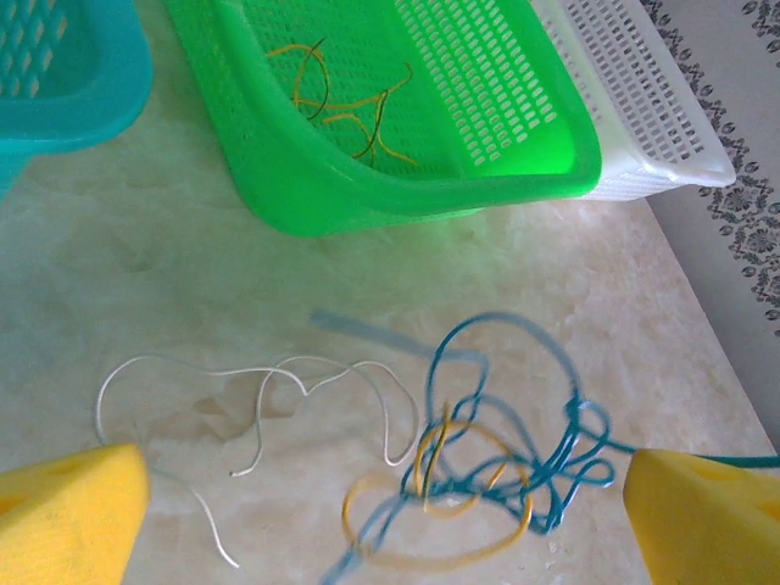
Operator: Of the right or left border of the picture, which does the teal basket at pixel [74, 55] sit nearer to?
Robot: Left.
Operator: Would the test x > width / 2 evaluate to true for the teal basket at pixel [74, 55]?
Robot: No.
